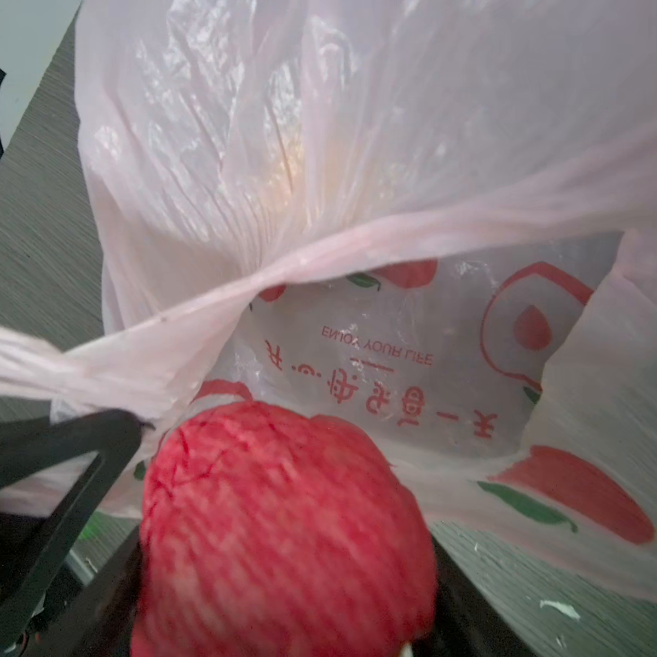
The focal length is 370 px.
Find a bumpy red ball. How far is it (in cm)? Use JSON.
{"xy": [276, 546], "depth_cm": 6.8}
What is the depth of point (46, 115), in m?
0.336
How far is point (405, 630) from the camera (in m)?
0.066
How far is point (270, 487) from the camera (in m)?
0.073
